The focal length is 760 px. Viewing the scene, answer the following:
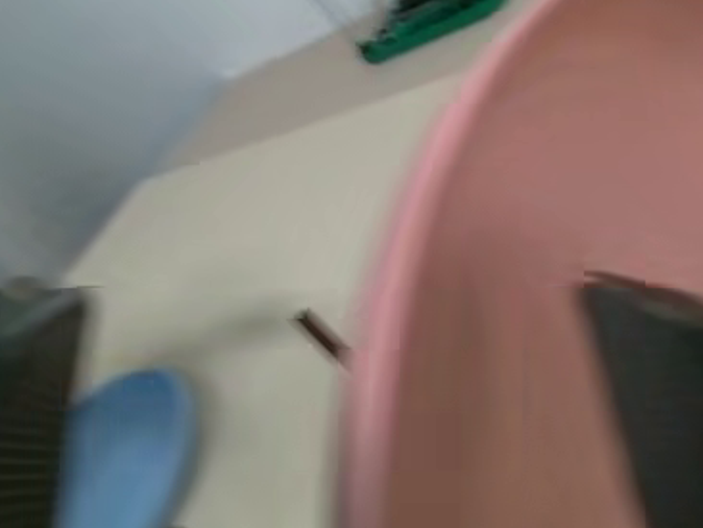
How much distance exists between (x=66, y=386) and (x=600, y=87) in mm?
118

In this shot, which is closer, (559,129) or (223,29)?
(559,129)

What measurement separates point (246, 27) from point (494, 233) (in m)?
0.89

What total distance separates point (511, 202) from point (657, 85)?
0.05m

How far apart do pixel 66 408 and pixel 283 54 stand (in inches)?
36.69

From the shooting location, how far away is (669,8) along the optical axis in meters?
0.16

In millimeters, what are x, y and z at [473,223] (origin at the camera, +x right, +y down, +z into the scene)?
(20, -7, 130)

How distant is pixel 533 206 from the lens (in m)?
0.14

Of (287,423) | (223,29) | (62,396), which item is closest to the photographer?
(62,396)

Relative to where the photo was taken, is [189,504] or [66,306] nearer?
[66,306]

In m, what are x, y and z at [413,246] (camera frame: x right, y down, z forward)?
(0.008, -0.002, 0.096)

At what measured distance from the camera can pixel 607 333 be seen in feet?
0.33

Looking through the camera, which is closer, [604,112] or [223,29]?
[604,112]

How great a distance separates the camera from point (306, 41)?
0.94 meters

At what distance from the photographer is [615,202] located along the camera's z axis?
0.16m

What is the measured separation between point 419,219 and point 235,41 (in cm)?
94.2

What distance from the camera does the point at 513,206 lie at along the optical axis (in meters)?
0.14

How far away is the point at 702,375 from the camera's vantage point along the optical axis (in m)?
0.08

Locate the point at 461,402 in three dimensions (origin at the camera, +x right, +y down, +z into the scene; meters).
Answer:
(0.017, 0.021, 0.120)

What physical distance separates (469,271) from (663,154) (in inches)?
2.71

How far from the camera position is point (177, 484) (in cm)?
45.2

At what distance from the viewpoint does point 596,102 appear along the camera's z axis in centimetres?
15.6

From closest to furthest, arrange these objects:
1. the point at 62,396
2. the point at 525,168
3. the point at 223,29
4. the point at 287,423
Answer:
the point at 62,396
the point at 525,168
the point at 287,423
the point at 223,29
